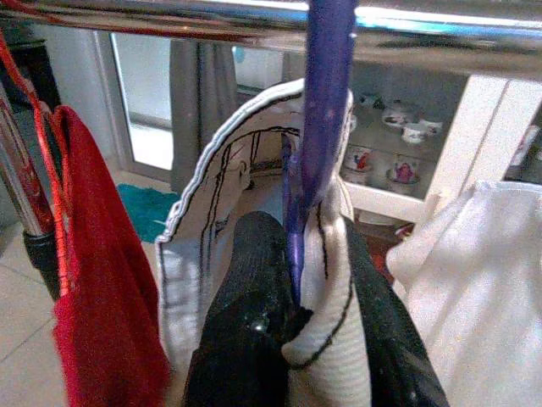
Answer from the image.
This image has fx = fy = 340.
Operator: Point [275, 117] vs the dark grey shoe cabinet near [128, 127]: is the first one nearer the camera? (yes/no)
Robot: no dark grey shoe cabinet visible
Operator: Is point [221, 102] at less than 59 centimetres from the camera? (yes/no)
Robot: no
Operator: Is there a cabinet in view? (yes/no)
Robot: yes
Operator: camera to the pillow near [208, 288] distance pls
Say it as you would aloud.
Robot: not visible
